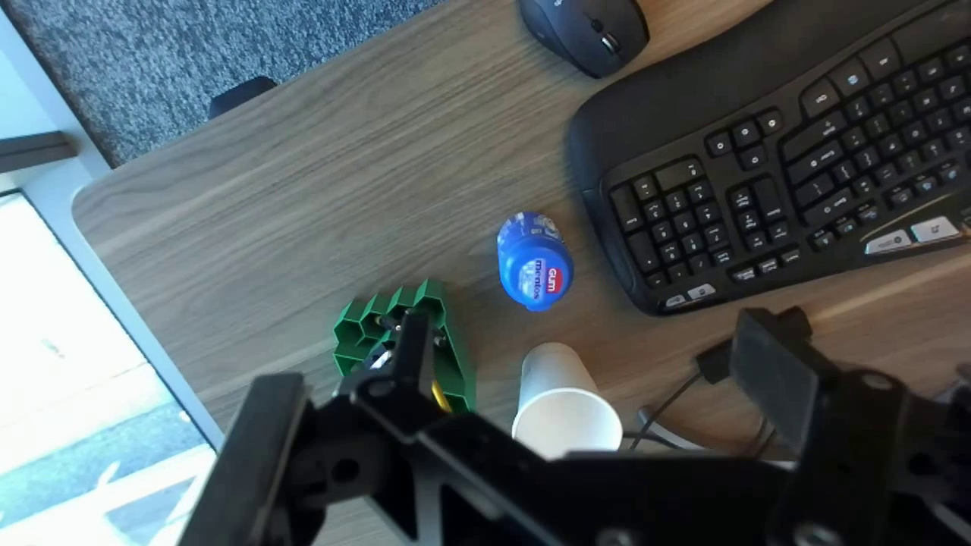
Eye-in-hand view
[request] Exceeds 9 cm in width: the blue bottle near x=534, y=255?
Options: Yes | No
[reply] No
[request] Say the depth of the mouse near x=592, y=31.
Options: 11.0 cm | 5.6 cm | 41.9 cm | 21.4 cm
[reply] 41.9 cm
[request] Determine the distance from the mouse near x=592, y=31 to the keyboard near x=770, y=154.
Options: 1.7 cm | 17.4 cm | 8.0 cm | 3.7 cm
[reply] 17.4 cm
